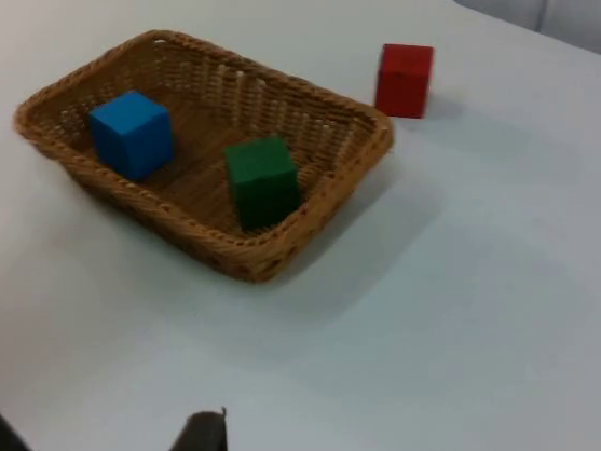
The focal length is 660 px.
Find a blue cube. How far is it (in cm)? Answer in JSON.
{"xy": [130, 126], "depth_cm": 55.3}
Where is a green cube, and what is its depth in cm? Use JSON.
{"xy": [261, 166], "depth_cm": 50.7}
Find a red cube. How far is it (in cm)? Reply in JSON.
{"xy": [405, 64], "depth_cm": 61.5}
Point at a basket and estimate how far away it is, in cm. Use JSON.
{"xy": [223, 99], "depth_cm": 62.9}
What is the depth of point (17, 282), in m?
0.526
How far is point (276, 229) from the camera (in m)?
0.460
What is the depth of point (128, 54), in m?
0.633
